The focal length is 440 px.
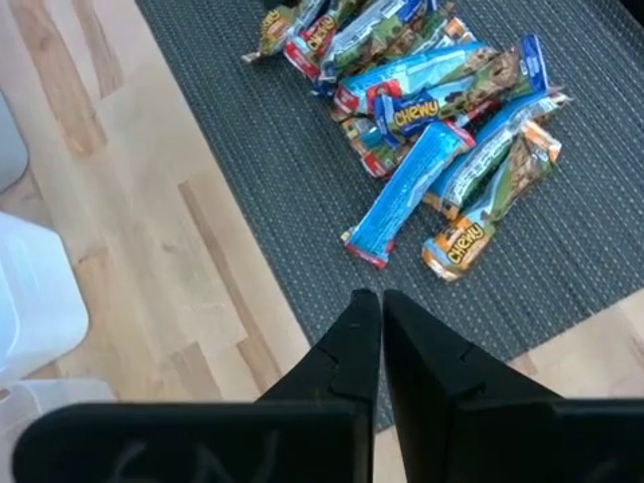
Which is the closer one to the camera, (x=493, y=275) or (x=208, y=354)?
(x=493, y=275)

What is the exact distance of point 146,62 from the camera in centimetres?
44.7

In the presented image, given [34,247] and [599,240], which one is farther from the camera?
[34,247]

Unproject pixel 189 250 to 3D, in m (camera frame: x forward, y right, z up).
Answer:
(0.402, -0.119, -0.008)

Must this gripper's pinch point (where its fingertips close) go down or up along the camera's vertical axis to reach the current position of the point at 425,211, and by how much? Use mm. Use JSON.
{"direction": "up", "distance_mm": 43}

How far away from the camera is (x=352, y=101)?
0.33m

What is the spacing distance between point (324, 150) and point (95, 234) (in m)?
0.23

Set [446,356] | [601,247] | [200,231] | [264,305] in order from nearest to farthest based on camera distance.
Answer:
[446,356] → [601,247] → [264,305] → [200,231]

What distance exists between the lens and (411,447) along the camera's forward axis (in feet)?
0.26

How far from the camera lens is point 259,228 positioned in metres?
0.39

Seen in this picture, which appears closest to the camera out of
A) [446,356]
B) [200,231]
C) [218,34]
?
[446,356]

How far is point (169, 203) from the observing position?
1.361ft

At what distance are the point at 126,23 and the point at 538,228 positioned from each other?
1.474ft

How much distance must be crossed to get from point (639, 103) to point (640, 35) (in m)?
0.06

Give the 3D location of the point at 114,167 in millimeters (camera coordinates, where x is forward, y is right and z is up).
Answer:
(438, -203, 73)

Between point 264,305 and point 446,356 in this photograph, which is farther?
point 264,305

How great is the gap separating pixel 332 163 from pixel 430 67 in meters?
0.11

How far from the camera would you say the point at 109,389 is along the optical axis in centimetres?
40.0

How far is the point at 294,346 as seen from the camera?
36.2 centimetres

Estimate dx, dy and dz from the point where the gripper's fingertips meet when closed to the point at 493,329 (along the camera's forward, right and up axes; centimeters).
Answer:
(21.6, 11.3, -4.8)

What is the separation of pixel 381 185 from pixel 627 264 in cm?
19.3

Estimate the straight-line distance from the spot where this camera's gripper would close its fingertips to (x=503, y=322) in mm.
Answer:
250

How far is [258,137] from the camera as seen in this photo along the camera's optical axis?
0.40 m

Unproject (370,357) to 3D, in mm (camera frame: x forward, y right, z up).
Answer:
(71, 8, -19)

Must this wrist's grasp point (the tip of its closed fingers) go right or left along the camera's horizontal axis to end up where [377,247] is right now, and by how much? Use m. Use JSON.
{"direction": "right", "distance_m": 0.027}

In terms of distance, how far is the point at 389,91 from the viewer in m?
0.33

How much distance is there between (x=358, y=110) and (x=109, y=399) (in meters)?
0.33
